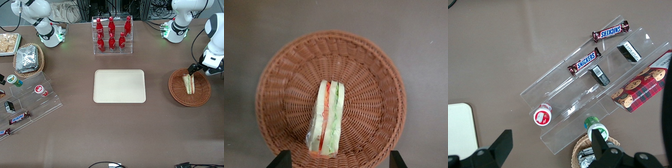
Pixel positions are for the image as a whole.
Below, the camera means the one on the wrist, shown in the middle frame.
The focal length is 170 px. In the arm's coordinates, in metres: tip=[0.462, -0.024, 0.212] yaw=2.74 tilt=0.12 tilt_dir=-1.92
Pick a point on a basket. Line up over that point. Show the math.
Basket: at (374, 101)
Where the gripper would land: (348, 119)
Error right in the image ≈ 0.057 m
Error up in the image ≈ 0.037 m
Image right, in the arm's axes = (cos(yaw), sin(yaw)) = (cos(2.74), sin(2.74)) = (-0.920, 0.391)
Image up, in the arm's axes = (-sin(yaw), cos(yaw)) = (-0.391, -0.920)
Move = error right × image right + error up × image up = 0.057 × (-0.920, 0.391) + 0.037 × (-0.391, -0.920) = (-0.067, -0.012) m
Goal = tip + move = (0.462, -0.024) + (-0.067, -0.012) = (0.395, -0.036) m
Length of the move = √((-0.067)² + (-0.012)²) = 0.068 m
Lined up already (within 0.02 m)? 0.068 ≥ 0.02, so no
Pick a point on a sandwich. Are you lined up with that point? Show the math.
Sandwich: at (328, 119)
Where the gripper would land: (348, 119)
Error right in the image ≈ -0.034 m
Error up in the image ≈ 0.013 m
Image right, in the arm's axes = (cos(yaw), sin(yaw)) = (cos(2.74), sin(2.74)) = (-0.920, 0.391)
Image up, in the arm's axes = (-sin(yaw), cos(yaw)) = (-0.391, -0.920)
Move = error right × image right + error up × image up = -0.034 × (-0.920, 0.391) + 0.013 × (-0.391, -0.920) = (0.026, -0.025) m
Goal = tip + move = (0.462, -0.024) + (0.026, -0.025) = (0.488, -0.049) m
Length of the move = √(0.026² + (-0.025)²) = 0.036 m
Lined up (within 0.02 m)? 0.036 ≥ 0.02, so no
